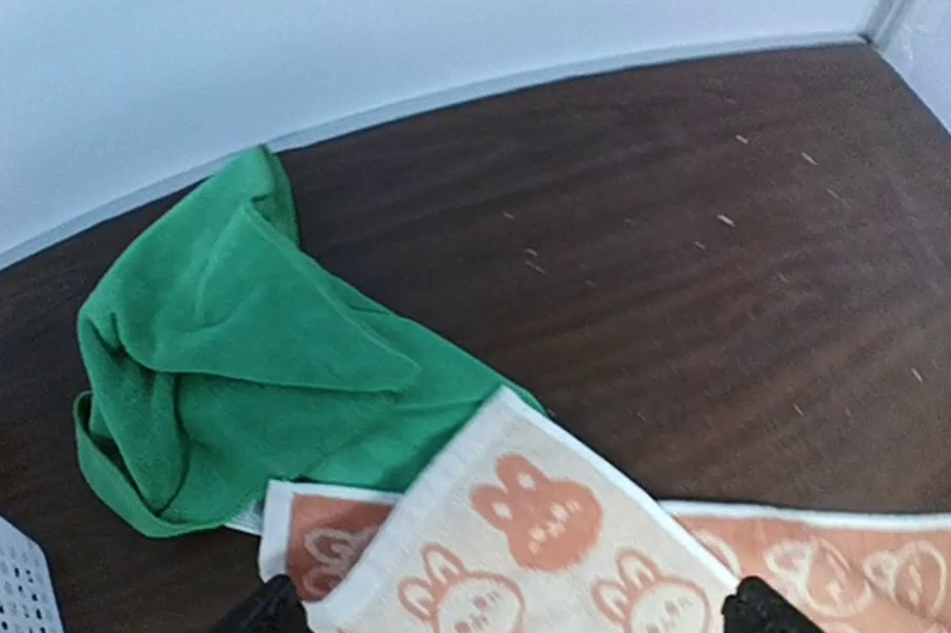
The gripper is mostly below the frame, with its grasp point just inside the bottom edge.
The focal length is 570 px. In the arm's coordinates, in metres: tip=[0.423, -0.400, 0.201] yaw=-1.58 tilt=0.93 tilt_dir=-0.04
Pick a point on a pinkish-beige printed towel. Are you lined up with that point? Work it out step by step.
Pinkish-beige printed towel: pixel (523, 582)
Spot straight below the gripper: (497, 610)
Gap right in the picture ≈ 0.012 m
Gap up in the picture ≈ 0.013 m
Picture right, in the arm's axes = (cos(yaw), sin(yaw)) = (cos(-1.58), sin(-1.58)) = (-0.009, -1.000)
Picture up, in the arm's axes = (-sin(yaw), cos(yaw)) = (1.000, -0.009)
Move = gap right × picture right + gap up × picture up = 0.012 × (-0.009, -1.000) + 0.013 × (1.000, -0.009) = (0.013, -0.012) m
Target = tip + move = (0.423, -0.400) + (0.013, -0.012) = (0.436, -0.412) m
Length of the move = √(0.013² + (-0.012)²) = 0.018 m
Lined up (within 0.02 m)? 0.018 < 0.02, so yes
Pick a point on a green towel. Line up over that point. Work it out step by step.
Green towel: pixel (244, 370)
Spot straight below the gripper: (497, 610)
Gap right in the picture ≈ -0.129 m
Gap up in the picture ≈ 0.105 m
Picture right, in the arm's axes = (cos(yaw), sin(yaw)) = (cos(-1.58), sin(-1.58)) = (-0.009, -1.000)
Picture up, in the arm's axes = (-sin(yaw), cos(yaw)) = (1.000, -0.009)
Move = gap right × picture right + gap up × picture up = -0.129 × (-0.009, -1.000) + 0.105 × (1.000, -0.009) = (0.106, 0.128) m
Target = tip + move = (0.423, -0.400) + (0.106, 0.128) = (0.529, -0.272) m
Length of the move = √(0.106² + 0.128²) = 0.166 m
Lined up already (within 0.02 m)? 0.166 ≥ 0.02, so no
